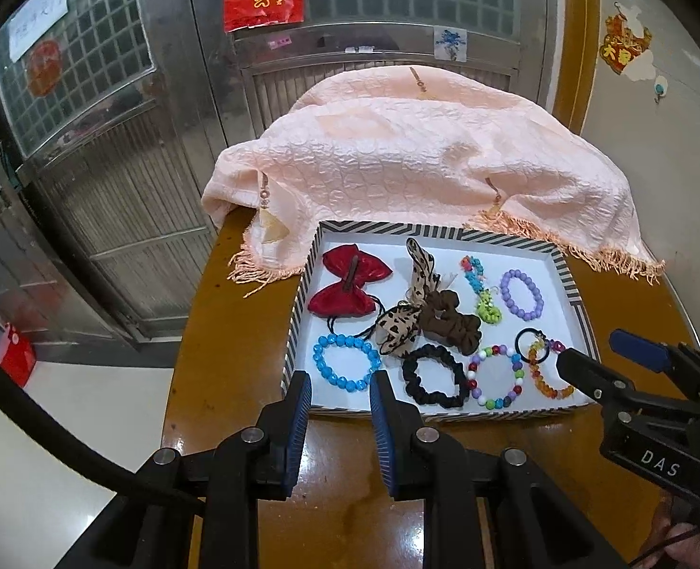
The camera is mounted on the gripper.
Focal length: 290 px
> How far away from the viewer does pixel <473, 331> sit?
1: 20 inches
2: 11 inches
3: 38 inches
2: 11 inches
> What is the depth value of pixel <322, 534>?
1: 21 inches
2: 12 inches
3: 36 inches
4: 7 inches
4: 7 inches
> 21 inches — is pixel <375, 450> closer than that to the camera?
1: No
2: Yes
2: Yes
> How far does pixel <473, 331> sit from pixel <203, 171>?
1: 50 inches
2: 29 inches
2: 29 inches
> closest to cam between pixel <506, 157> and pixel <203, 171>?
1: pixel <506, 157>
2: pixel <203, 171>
1: pixel <506, 157>
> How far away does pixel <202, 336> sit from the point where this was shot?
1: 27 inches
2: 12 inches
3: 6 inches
2: 12 inches
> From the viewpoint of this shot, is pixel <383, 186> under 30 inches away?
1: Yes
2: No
1: Yes
